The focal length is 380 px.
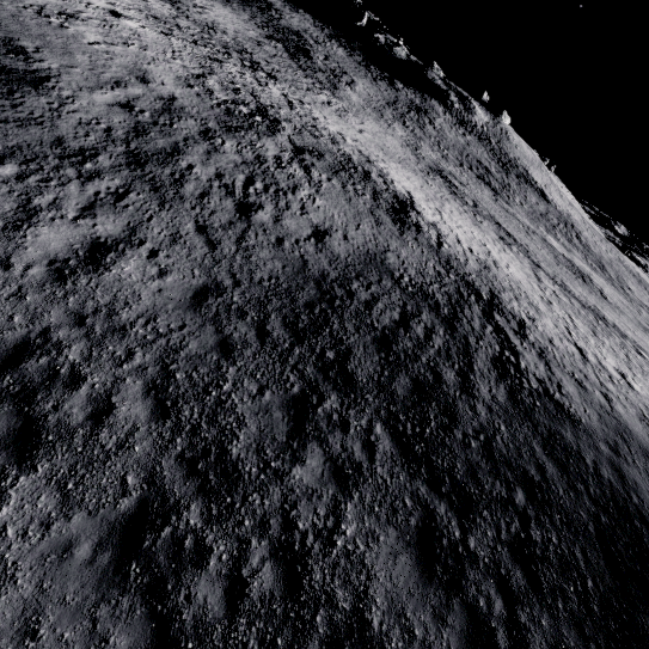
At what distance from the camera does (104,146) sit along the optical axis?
1295 centimetres

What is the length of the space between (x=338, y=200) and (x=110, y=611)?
1690cm

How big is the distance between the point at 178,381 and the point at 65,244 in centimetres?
464

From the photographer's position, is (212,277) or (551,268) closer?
(212,277)

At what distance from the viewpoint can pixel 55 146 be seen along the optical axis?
1186 cm

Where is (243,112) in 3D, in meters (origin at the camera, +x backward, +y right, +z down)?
(-20.73, -4.27, -11.31)

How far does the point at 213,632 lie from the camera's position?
6.07 metres

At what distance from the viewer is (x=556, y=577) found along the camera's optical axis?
29.1ft

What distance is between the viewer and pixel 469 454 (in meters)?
10.5

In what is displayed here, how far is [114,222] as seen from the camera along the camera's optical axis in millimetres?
10952

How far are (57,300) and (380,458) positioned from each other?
26.9ft

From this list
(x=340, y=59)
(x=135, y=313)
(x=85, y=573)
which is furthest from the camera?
(x=340, y=59)

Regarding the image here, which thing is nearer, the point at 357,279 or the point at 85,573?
the point at 85,573

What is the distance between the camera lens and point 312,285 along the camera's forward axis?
42.5 ft

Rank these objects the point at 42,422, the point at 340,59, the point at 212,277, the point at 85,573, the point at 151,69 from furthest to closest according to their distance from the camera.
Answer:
1. the point at 340,59
2. the point at 151,69
3. the point at 212,277
4. the point at 42,422
5. the point at 85,573

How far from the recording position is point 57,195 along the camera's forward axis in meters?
10.7

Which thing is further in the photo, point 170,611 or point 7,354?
point 7,354

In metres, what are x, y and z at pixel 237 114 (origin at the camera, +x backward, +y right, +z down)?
(-20.10, -4.44, -10.89)

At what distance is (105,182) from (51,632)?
11009 millimetres

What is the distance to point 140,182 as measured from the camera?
12.6 metres

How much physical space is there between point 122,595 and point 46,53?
18.3m

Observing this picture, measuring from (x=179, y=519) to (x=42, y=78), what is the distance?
15.5 m

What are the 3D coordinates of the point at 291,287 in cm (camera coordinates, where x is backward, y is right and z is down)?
(-1240, -104, -120)
